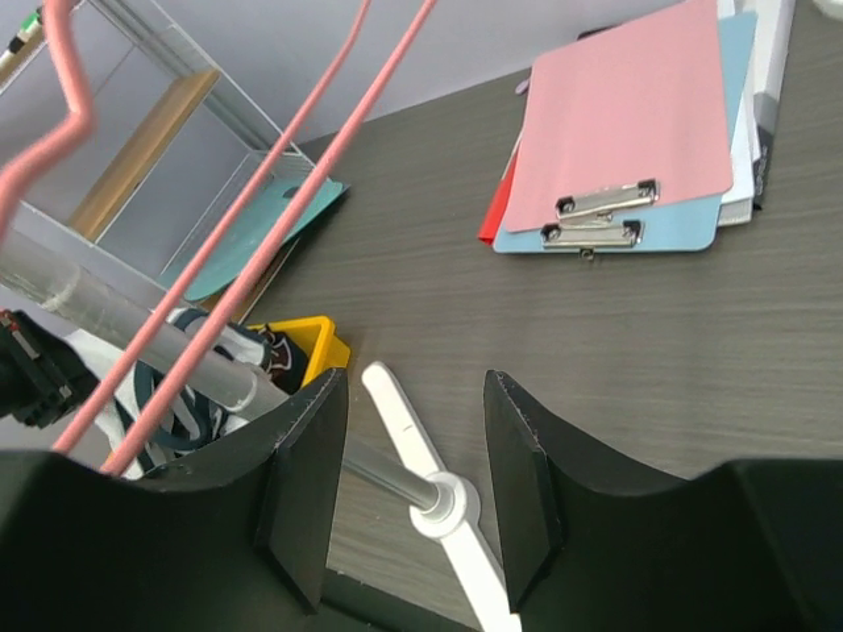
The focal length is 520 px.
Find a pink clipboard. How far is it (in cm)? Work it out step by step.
Position in the image: (625, 102)
Endpoints: (523, 131), (724, 93)
Size in the image = sqrt((724 - 523)^2 + (131 - 93)^2) = 205 px
Real size: about 21.7 cm
Distance from the camera = focal length * real size / size in the image = 520 * 21.7 / 205 = 55.0 cm
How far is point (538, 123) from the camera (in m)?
0.633
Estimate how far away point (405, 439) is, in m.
0.508
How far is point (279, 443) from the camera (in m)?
0.088
